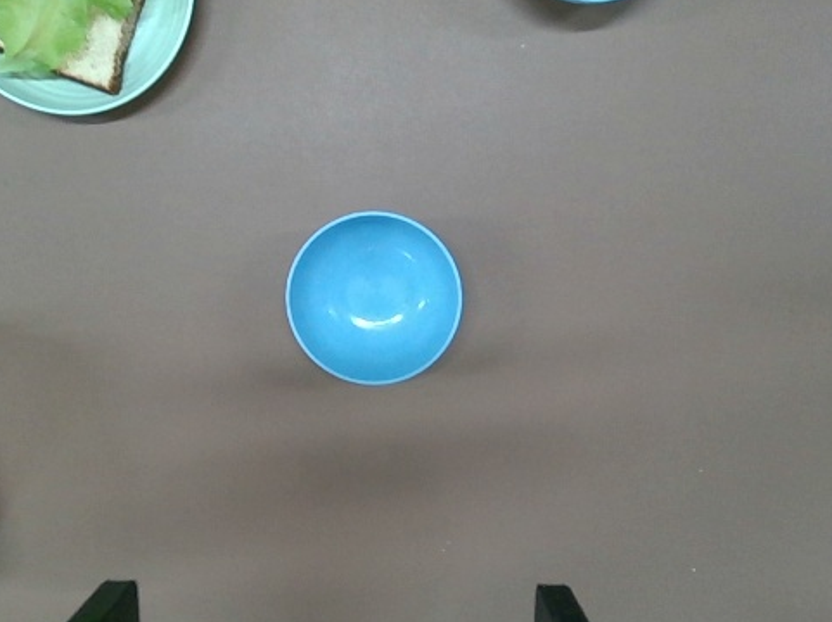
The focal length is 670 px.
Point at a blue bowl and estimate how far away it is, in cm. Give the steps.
Pixel: (374, 285)
Opposite edges: (286, 298), (460, 298)
Size in the image = 460 - 286 = 174 px
Actual size ≈ 13.5 cm
Distance = focal length × actual size / size in the image = 670 × 13.5 / 174 = 52.0 cm
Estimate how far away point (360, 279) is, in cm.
54.3
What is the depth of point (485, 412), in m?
0.585
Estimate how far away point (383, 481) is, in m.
0.599
